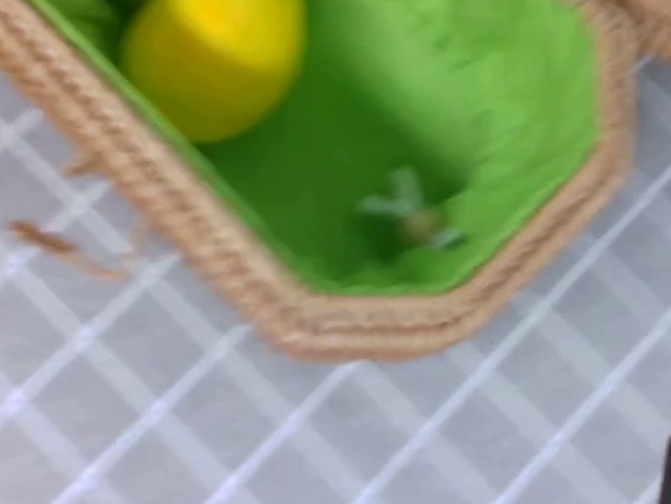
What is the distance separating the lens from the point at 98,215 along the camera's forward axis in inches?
16.58

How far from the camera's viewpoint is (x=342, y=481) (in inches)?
16.37

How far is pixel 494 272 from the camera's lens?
0.326 meters

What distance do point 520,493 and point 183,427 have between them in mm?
165

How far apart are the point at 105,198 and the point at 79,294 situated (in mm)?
46

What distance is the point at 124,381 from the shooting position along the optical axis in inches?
16.20

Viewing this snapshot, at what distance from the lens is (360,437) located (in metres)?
0.420

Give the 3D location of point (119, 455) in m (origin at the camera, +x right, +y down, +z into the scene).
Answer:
(-0.098, 0.092, 0.406)

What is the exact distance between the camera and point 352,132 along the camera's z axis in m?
0.425

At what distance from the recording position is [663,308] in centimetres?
44.8

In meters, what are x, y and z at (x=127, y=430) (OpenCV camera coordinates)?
(-0.095, 0.082, 0.408)

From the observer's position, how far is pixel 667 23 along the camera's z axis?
401 mm

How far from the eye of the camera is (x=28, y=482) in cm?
39.9

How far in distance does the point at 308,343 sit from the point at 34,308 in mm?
158

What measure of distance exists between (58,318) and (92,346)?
20mm

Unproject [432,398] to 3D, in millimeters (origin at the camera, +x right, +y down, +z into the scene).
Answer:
(47, 72, 428)

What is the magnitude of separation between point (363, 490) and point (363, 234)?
4.77 inches

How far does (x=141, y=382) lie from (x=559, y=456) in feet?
0.672
